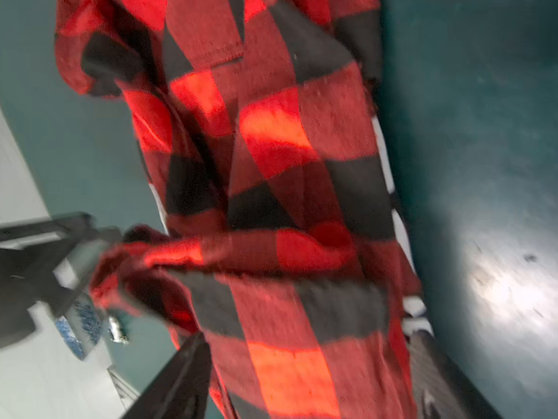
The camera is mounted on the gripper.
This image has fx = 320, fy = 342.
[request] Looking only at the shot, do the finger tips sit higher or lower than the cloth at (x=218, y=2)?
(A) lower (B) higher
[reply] (A) lower
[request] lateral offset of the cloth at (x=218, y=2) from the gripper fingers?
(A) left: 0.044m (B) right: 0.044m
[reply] (A) left: 0.044m
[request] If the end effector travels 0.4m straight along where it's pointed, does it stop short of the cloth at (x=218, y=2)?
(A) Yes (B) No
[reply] (B) No
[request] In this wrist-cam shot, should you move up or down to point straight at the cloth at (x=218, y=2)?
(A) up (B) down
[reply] (A) up
